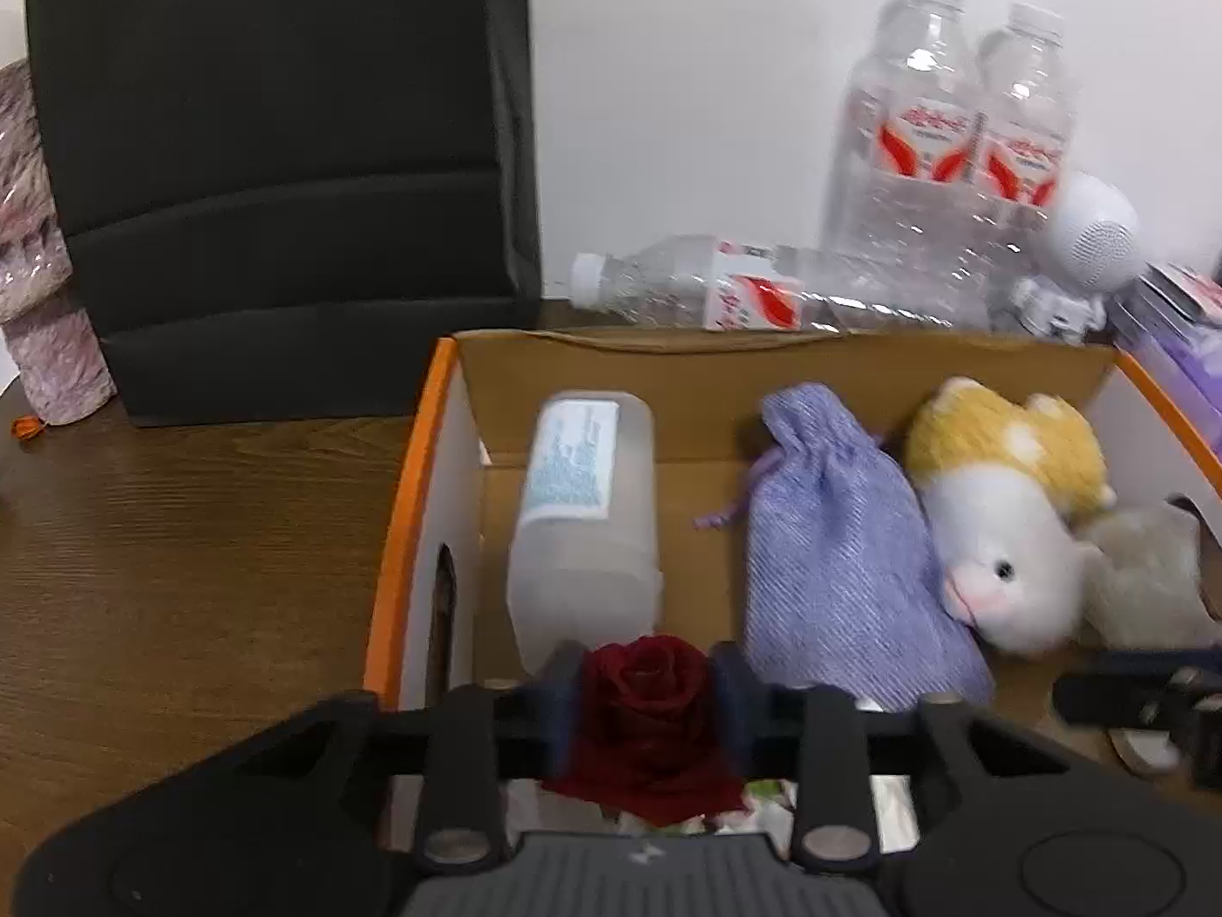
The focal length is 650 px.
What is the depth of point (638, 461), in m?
0.210
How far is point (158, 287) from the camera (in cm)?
24.8
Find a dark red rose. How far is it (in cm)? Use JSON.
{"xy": [647, 723], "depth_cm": 13.4}
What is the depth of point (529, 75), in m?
0.294
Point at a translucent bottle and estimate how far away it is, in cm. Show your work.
Location: (587, 522)
Edges: (513, 534), (657, 525)
Apparent span = sqrt((657 - 513)^2 + (534 - 525)^2) = 144 px
Physical span: about 4.4 cm
Depth = focal length * physical span / apparent span = 650 * 4.4 / 144 = 19.9 cm
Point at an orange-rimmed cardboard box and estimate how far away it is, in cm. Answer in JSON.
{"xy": [408, 522], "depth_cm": 17.3}
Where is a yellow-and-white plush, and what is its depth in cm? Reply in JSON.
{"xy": [1001, 522], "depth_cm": 21.3}
